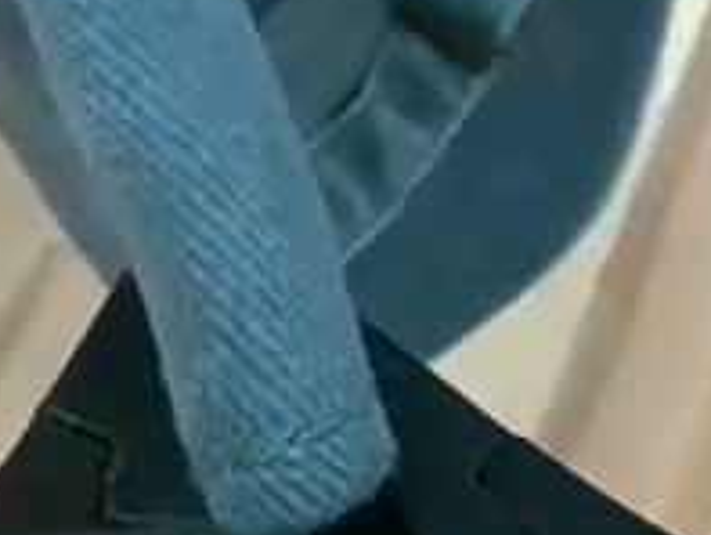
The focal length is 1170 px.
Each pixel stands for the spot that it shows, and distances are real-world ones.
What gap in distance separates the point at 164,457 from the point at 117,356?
0.64 inches

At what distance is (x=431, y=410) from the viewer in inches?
3.24

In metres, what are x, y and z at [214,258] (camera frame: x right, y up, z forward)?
(-0.009, 0.001, 0.076)

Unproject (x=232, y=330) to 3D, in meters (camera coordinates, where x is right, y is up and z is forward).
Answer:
(-0.008, -0.004, 0.076)

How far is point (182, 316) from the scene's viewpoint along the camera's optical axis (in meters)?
0.076

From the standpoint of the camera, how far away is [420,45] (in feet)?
0.605

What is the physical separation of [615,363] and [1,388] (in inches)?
6.24

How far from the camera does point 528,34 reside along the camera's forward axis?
19.2cm

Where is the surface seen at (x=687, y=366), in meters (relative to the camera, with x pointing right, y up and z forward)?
(0.085, -0.025, 0.327)

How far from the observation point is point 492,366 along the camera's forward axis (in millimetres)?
297

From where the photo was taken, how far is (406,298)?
20.1 cm

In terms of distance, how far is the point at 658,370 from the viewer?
0.323m

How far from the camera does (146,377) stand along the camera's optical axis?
8.2 centimetres

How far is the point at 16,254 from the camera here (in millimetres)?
241
